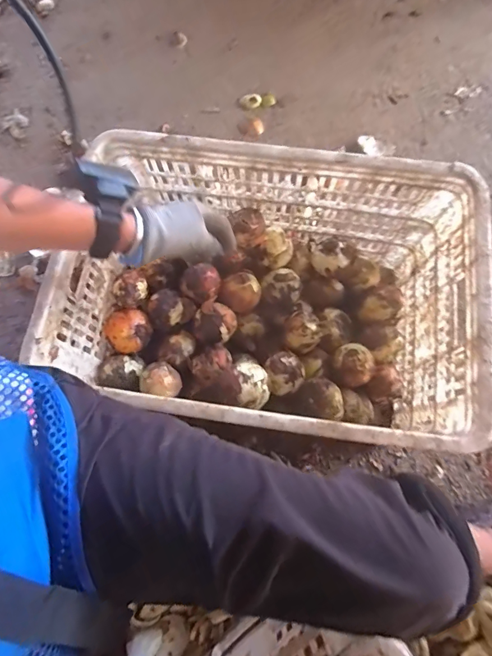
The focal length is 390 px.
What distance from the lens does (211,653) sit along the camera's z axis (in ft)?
1.860

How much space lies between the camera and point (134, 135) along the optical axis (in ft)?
1.645

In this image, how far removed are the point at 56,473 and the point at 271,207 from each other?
1.535ft

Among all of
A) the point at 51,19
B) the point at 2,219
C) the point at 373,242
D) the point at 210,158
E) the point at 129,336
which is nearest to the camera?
the point at 2,219

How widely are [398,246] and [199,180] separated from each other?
13.81 inches

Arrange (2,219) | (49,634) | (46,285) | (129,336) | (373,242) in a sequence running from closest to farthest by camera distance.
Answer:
1. (49,634)
2. (2,219)
3. (46,285)
4. (129,336)
5. (373,242)

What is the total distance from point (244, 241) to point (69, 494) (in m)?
0.435

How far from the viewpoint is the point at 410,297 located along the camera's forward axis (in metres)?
0.647

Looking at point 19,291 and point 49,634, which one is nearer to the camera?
point 49,634

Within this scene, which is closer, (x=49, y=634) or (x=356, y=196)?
(x=49, y=634)

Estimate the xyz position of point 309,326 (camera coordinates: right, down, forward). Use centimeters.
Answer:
(10.3, -0.4, 63.1)

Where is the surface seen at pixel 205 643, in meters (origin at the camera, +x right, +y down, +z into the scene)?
(-0.058, 0.449, 0.586)

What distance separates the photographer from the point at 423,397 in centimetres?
55.8

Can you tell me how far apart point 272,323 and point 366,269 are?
18.6cm

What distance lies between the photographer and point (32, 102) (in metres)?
0.794

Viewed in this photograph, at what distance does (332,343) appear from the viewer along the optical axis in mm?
626

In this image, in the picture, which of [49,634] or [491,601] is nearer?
[49,634]

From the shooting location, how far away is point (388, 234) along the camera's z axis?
0.634 m

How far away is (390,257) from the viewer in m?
0.706

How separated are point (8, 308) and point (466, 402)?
748 mm

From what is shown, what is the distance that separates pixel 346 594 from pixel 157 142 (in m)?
0.517

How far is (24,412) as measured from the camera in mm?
333

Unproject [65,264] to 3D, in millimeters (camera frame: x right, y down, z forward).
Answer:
(-213, -76, 463)
